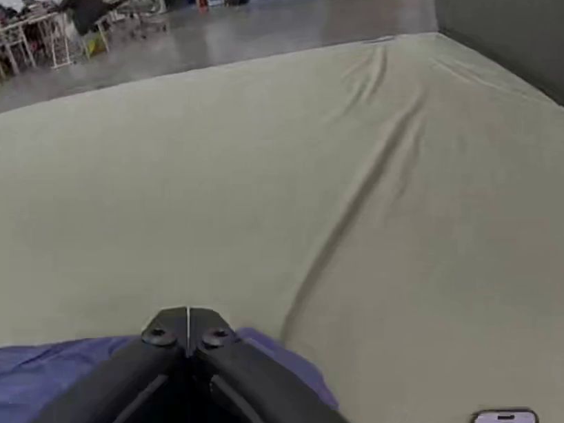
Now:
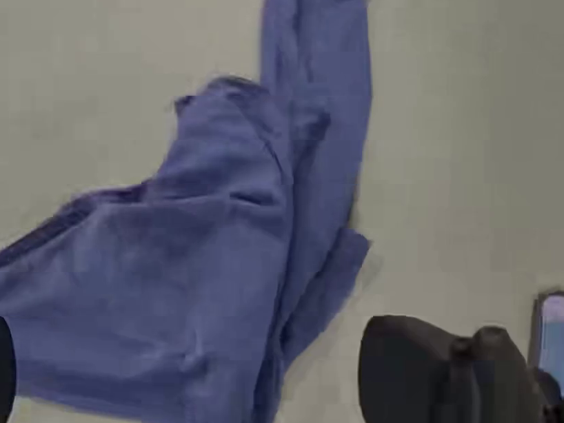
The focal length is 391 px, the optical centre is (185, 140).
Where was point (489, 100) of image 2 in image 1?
[448, 286]
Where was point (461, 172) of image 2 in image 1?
[417, 345]
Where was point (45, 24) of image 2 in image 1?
[100, 215]
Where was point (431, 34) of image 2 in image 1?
[406, 237]
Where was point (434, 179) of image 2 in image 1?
[395, 351]
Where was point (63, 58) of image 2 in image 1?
[116, 249]
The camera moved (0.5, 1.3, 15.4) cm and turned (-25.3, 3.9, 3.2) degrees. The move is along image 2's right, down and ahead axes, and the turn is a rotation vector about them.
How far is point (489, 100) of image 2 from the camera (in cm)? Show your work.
In image 1: (448, 286)
Lens distortion: too large to triangulate
Depth by eye ~ 32.5 cm
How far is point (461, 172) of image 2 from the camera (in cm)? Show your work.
In image 1: (417, 345)
Lens distortion: too large to triangulate
Depth by eye ~ 29.3 cm
